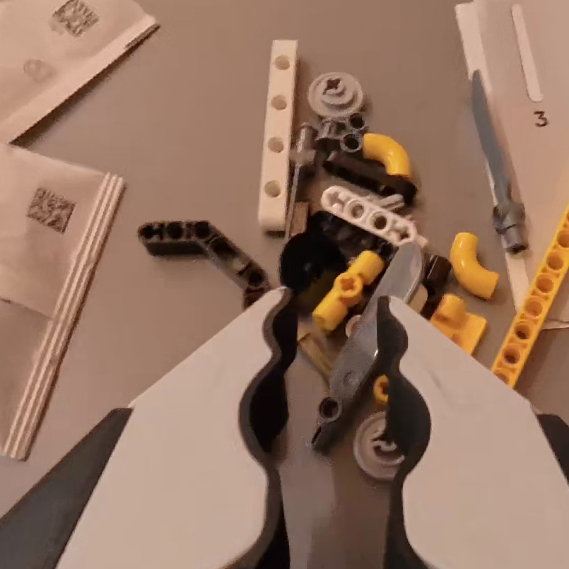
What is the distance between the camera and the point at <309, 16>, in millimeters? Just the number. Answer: 220
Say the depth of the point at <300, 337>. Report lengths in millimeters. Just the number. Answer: 165
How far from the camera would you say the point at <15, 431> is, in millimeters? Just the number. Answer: 164
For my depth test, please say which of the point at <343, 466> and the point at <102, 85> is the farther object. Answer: point at <102, 85>
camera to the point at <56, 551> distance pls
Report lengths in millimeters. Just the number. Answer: 71
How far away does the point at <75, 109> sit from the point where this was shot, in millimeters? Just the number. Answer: 212
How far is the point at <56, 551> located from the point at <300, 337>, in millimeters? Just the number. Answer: 101
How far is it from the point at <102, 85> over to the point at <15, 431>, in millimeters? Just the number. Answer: 120
